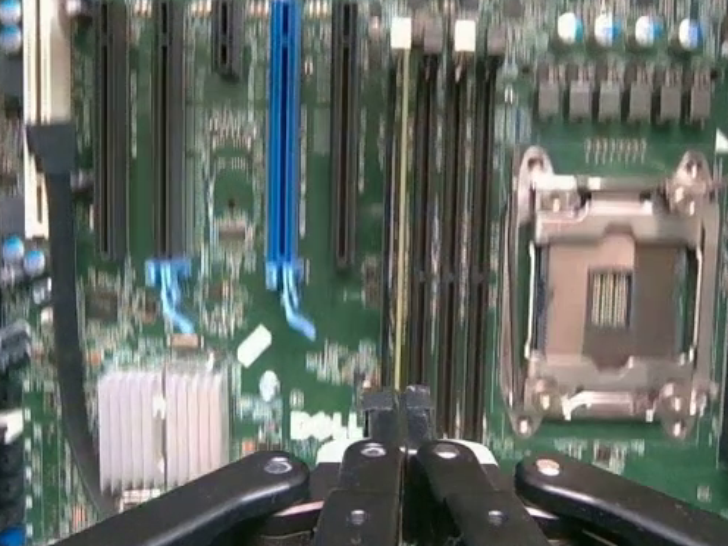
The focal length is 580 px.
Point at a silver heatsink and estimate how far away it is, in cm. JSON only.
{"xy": [162, 416], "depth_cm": 20.4}
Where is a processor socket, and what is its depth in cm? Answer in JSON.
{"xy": [618, 251], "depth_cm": 20.2}
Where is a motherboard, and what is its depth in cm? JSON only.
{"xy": [410, 138], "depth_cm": 20.2}
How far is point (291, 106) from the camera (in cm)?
19.4
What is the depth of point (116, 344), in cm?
21.0
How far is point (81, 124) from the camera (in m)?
0.206
